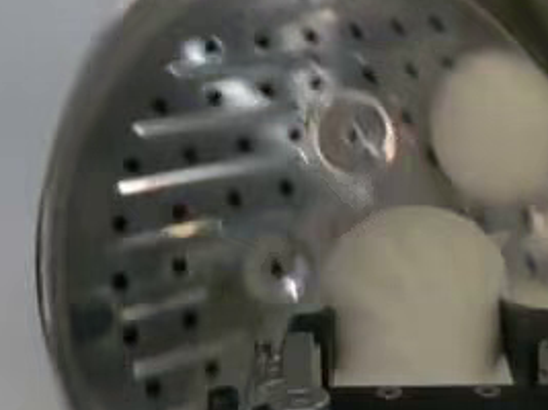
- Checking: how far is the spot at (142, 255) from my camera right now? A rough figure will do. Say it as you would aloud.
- Twenty-nine centimetres
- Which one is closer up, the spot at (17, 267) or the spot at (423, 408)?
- The spot at (423, 408)
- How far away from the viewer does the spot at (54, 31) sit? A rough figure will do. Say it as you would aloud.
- Forty-three centimetres
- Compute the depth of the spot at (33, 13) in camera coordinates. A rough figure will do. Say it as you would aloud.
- Forty-three centimetres
